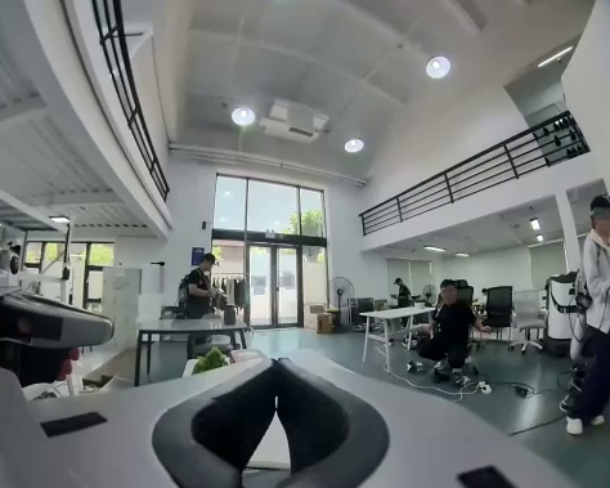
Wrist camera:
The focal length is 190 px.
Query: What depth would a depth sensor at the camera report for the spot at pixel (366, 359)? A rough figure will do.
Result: 2.7 m.
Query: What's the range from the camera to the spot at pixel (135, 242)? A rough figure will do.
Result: 3.5 m.
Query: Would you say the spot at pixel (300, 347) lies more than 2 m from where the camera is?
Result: Yep.
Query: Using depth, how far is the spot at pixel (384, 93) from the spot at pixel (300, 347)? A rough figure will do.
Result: 6.3 m.
